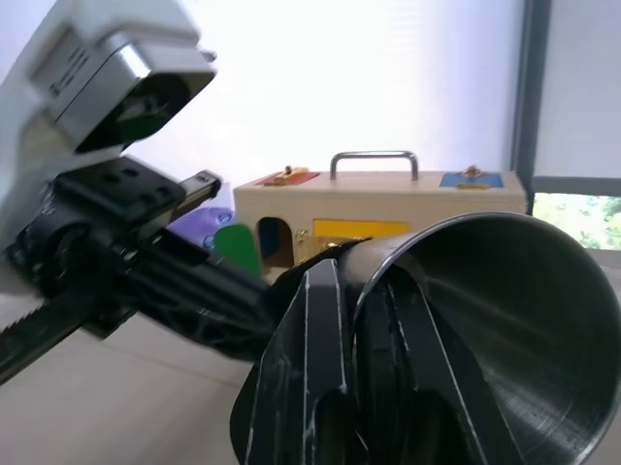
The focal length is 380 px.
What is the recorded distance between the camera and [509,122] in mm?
666

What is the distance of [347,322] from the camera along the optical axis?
0.07 m

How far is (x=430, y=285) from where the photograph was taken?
12.9 centimetres

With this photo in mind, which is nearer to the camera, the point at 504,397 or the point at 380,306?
the point at 380,306

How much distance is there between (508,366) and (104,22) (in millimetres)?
144

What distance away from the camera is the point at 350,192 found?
408 millimetres

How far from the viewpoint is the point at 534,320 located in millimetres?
106

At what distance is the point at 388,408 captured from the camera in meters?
0.06

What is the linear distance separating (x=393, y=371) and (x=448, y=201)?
0.35 metres

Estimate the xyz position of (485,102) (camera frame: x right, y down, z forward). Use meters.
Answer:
(0.311, -0.225, 0.659)

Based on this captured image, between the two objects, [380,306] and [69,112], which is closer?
[380,306]

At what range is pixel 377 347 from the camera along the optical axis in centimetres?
6.5

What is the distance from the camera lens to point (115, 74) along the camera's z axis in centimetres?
9.9

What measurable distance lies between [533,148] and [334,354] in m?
0.73

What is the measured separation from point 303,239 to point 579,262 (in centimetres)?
36.6

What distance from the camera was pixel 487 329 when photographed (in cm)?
11.9

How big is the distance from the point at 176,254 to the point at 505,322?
0.11 metres

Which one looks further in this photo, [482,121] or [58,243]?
[482,121]

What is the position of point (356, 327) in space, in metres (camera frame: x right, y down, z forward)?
(0.010, 0.018, 0.072)

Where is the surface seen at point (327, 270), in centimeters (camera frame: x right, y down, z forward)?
(0.5, 0.8, 8.1)

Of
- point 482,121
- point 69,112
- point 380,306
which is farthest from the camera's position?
point 482,121

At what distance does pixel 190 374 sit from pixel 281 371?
12.71 inches

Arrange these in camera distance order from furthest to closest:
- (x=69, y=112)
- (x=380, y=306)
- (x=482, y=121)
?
(x=482, y=121) → (x=69, y=112) → (x=380, y=306)
